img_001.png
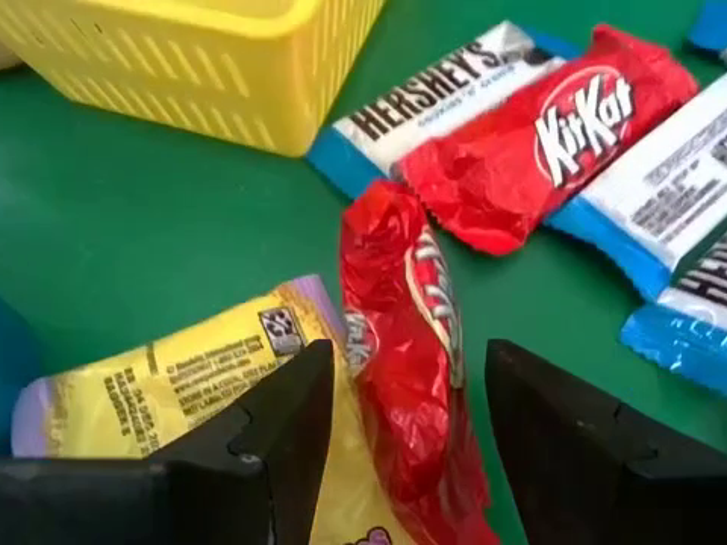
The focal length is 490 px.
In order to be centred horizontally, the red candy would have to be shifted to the left.
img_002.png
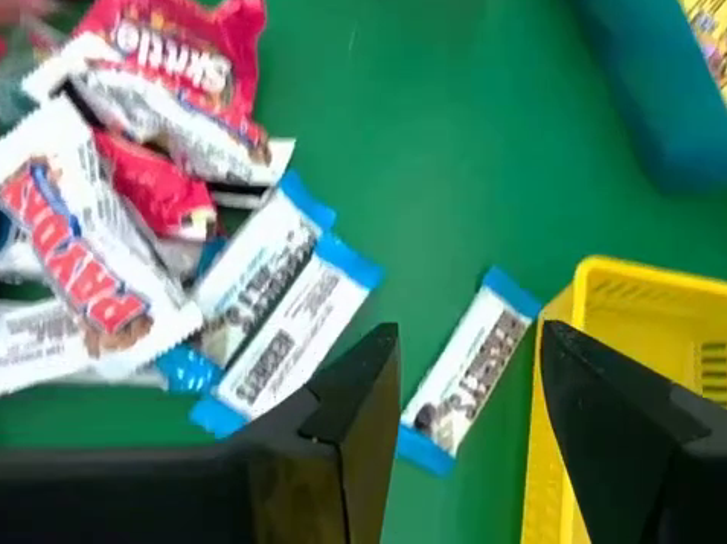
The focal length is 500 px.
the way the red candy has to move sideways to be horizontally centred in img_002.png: right.
